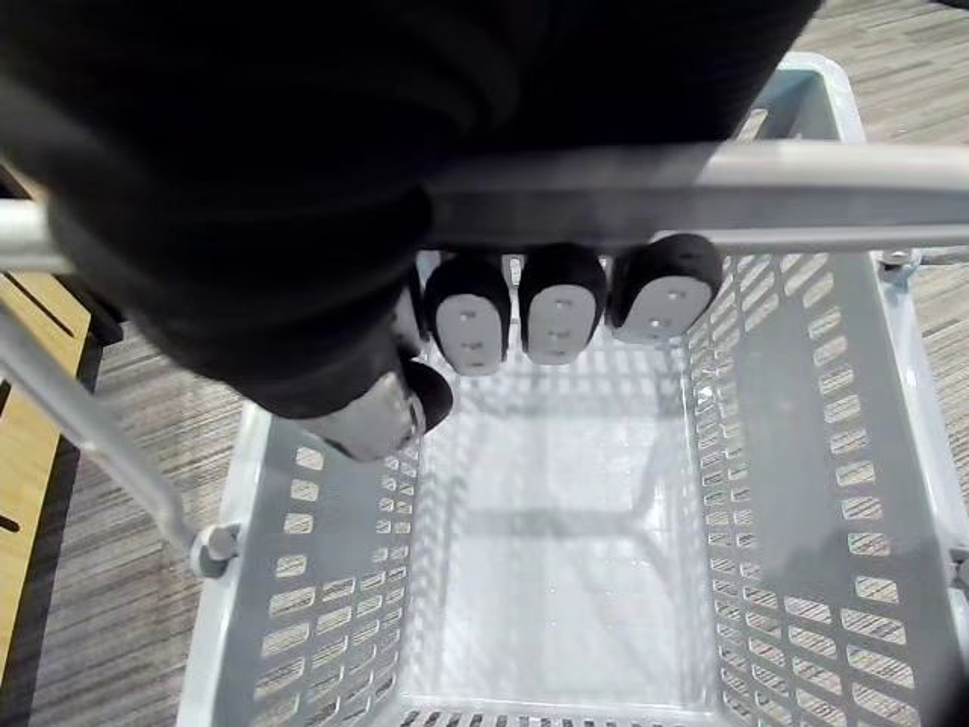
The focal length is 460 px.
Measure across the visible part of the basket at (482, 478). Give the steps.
Actual size ≈ 24.5 cm
Endpoints: (227, 478), (956, 478)
Apparent size = 956 - 227 = 729 px
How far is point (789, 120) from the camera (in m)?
0.213
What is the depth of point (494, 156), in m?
0.072
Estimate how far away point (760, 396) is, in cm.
24.7
